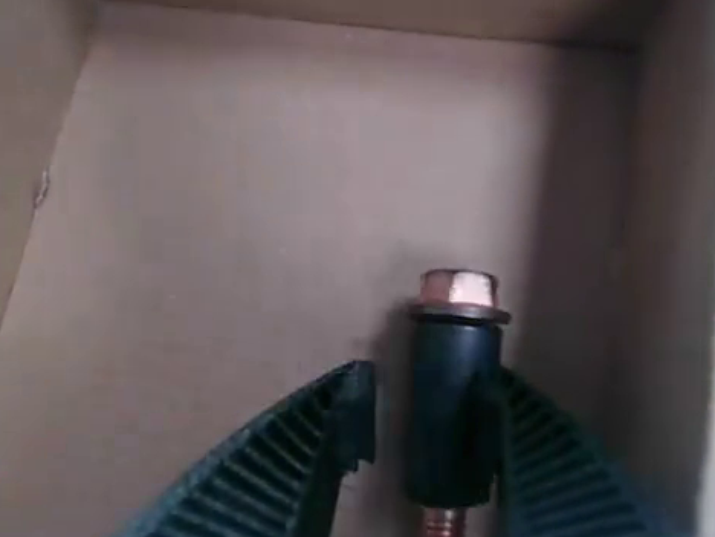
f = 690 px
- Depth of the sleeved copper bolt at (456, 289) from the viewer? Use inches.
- I'd estimate 5.1 in.
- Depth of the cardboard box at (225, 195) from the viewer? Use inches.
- I'd estimate 6.6 in.
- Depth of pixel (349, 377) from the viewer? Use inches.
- I'd estimate 5.0 in.
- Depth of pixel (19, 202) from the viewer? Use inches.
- I'd estimate 6.8 in.
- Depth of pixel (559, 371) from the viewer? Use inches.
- I'd estimate 5.8 in.
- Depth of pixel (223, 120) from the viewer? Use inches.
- I'd estimate 6.8 in.
